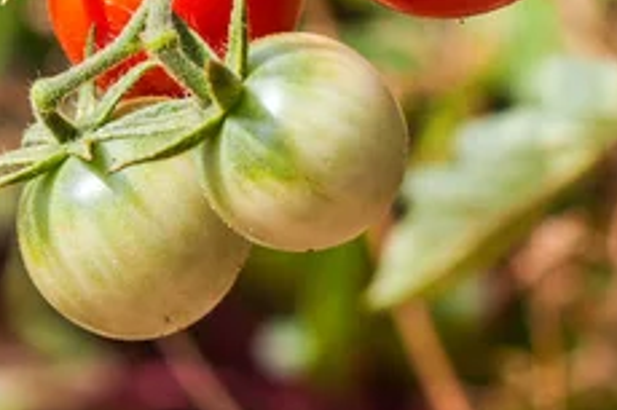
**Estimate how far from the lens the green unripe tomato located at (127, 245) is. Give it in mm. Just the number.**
317

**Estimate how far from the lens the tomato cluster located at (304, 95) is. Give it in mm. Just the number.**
314

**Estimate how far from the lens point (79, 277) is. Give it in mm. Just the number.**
319

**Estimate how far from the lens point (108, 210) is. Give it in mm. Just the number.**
319

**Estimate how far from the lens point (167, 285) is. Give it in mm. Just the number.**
319

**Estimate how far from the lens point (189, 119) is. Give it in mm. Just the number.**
323

